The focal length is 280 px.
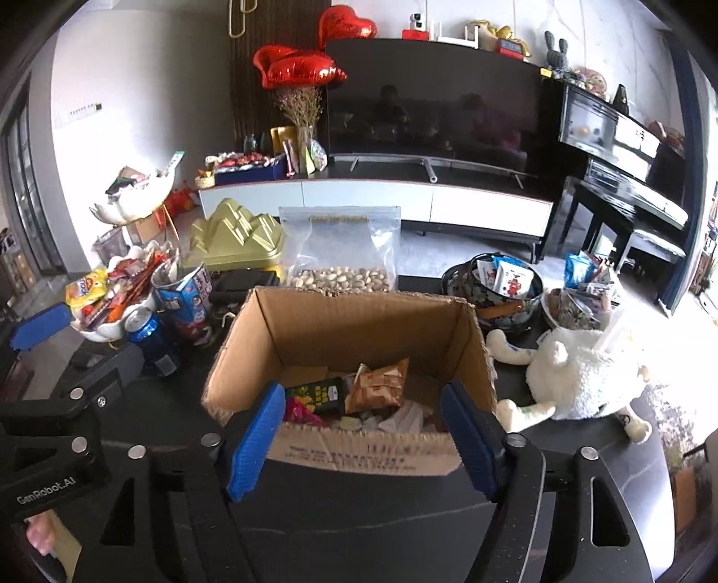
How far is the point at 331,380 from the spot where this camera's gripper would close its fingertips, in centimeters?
22.3

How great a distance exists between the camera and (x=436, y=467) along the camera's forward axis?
235 mm

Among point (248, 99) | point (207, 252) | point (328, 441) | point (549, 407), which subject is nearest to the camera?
point (328, 441)

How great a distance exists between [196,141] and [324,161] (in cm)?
213.4

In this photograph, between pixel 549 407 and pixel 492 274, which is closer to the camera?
pixel 549 407

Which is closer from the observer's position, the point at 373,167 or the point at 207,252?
the point at 207,252

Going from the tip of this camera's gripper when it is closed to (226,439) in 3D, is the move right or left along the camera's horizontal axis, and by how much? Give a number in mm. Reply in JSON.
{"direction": "left", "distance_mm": 47}

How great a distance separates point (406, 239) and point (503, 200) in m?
0.567

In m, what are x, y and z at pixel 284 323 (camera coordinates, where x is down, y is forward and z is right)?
(0.017, 0.321, -0.094)

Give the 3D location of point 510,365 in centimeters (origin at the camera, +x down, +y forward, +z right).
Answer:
(9.0, 39.2, 23.5)

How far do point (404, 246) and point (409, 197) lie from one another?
26.6 centimetres

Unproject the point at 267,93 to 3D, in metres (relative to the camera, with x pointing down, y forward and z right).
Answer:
(-1.266, 1.190, -0.565)

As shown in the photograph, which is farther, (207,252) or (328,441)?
(207,252)

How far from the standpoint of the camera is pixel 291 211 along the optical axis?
1.392 feet

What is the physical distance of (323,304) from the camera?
29.5 centimetres

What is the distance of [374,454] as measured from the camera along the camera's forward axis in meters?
0.205

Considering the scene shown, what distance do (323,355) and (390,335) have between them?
9.7cm

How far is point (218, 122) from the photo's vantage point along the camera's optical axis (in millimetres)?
2421

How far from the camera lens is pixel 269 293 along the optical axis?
29.2 centimetres

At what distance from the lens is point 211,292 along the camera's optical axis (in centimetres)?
39.6

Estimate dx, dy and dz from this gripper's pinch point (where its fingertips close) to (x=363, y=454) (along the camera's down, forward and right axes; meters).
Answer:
(0.087, 0.081, -0.001)

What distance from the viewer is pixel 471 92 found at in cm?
104.3

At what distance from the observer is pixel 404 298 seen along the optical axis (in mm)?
279

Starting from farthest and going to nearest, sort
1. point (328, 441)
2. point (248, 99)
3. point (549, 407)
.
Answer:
point (248, 99)
point (549, 407)
point (328, 441)

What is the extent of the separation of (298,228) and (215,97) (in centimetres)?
330.4

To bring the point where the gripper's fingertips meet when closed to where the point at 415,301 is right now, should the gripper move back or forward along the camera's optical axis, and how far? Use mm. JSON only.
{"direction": "forward", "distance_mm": 151}

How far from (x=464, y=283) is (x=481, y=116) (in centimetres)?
127.5
